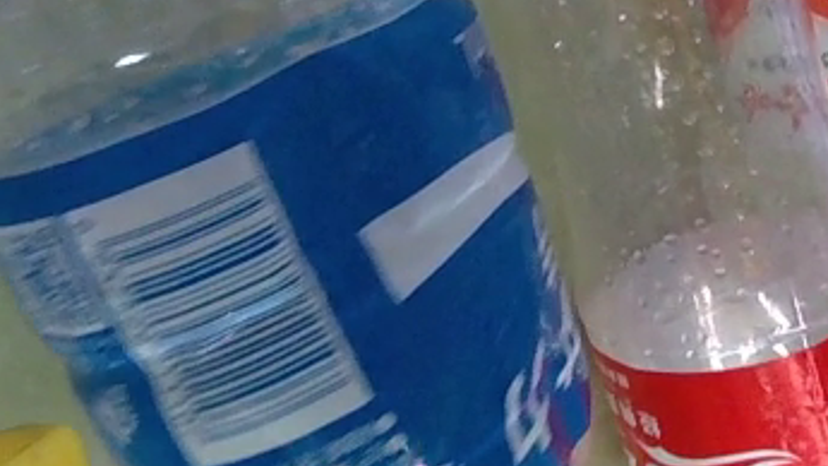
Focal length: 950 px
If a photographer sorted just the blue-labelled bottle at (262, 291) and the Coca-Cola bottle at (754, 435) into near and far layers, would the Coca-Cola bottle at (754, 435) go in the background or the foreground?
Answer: The background
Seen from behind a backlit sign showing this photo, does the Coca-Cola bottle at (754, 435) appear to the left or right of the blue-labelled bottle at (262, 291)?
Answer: Left
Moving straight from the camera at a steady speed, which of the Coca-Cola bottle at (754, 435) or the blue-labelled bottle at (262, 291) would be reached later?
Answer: The Coca-Cola bottle
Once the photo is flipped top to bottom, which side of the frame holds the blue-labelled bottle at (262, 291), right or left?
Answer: Left
